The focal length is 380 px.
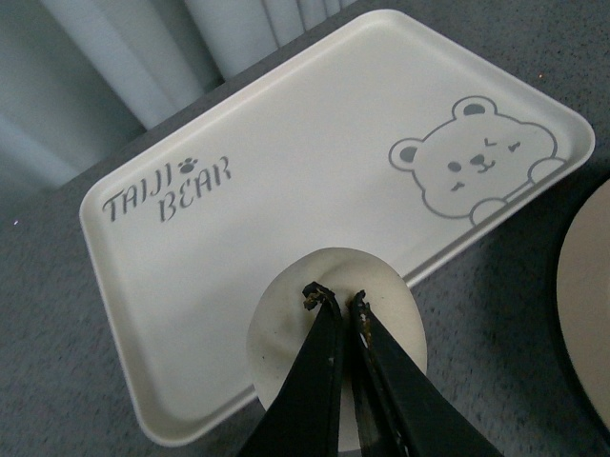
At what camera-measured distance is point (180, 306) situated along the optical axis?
0.292m

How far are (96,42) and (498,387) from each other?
1.313 feet

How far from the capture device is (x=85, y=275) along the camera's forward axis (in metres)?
0.334

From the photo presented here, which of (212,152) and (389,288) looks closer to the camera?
(389,288)

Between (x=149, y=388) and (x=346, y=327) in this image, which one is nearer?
(x=346, y=327)

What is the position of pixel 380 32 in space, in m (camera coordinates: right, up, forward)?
(0.080, 0.214, 0.400)

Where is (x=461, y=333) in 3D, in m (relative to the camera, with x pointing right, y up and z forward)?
(0.097, -0.062, 0.234)

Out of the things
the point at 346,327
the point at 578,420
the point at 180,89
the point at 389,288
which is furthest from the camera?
the point at 180,89

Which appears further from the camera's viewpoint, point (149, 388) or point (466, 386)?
point (149, 388)

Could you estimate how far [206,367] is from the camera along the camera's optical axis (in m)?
0.260

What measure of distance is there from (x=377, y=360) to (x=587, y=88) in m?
0.341

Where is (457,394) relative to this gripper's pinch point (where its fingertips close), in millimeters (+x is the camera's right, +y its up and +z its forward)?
(79, -71, 116)

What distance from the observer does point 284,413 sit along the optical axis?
0.062 metres

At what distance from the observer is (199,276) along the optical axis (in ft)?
0.992

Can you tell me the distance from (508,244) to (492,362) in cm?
8.0

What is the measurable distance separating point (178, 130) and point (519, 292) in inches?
13.07

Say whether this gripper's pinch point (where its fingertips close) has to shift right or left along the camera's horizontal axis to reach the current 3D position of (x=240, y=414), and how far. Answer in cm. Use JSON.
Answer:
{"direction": "left", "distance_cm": 4.9}

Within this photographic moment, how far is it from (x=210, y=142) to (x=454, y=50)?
24.8 centimetres

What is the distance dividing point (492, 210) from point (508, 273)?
0.160ft

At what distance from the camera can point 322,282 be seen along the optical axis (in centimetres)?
10.5

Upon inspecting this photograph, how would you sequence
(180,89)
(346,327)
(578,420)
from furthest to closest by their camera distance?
(180,89) > (578,420) > (346,327)

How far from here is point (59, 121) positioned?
1.212 ft

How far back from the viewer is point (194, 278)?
0.303 m

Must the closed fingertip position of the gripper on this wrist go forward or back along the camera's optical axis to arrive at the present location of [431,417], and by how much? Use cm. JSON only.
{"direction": "back", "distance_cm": 3.9}

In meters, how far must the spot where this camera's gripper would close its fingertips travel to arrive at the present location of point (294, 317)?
0.012

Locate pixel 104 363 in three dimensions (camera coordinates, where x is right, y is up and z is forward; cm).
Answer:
(-15.0, -9.7, 28.2)

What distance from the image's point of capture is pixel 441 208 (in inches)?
11.05
